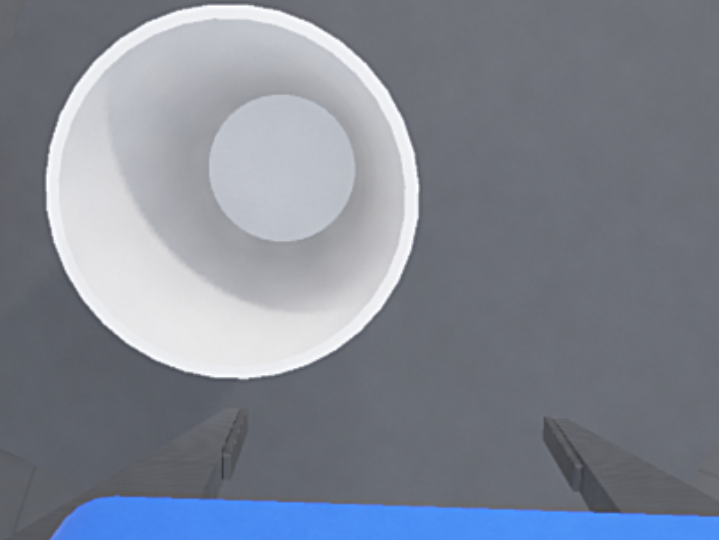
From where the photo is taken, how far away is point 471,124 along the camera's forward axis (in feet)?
0.903

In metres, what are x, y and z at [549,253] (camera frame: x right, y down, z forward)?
(0.075, -0.007, 0.286)

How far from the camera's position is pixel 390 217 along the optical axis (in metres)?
0.188

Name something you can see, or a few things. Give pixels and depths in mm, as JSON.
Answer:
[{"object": "cup", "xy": [231, 190], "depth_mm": 277}]

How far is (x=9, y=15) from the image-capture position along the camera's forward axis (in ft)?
0.882

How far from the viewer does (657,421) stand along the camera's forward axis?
0.983 ft

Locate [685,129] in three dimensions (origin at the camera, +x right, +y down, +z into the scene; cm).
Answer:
(12.4, -5.4, 27.5)

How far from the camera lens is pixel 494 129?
276 mm

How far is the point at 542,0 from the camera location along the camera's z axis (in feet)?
0.872

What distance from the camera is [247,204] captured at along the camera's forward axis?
278 millimetres

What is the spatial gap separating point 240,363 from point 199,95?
3.75 inches

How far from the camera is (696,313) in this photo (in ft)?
0.952
